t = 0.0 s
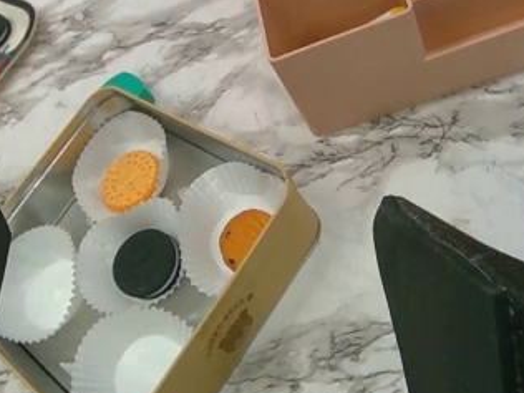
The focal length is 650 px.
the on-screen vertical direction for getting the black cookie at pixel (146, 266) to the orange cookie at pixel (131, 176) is up
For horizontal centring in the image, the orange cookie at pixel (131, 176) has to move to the right.
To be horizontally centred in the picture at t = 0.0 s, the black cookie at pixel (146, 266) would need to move right.
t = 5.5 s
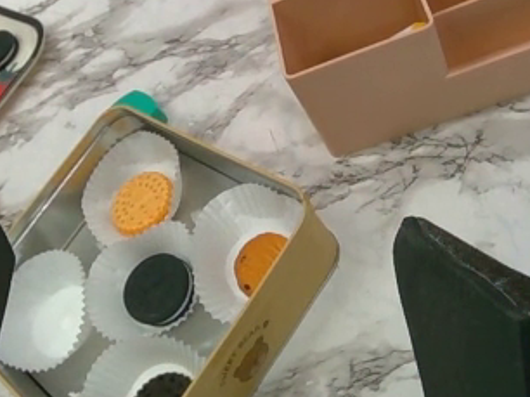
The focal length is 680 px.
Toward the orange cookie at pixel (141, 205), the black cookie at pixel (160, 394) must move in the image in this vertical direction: up.
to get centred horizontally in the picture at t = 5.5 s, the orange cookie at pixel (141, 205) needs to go right.
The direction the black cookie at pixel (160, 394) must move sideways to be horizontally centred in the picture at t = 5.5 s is right.
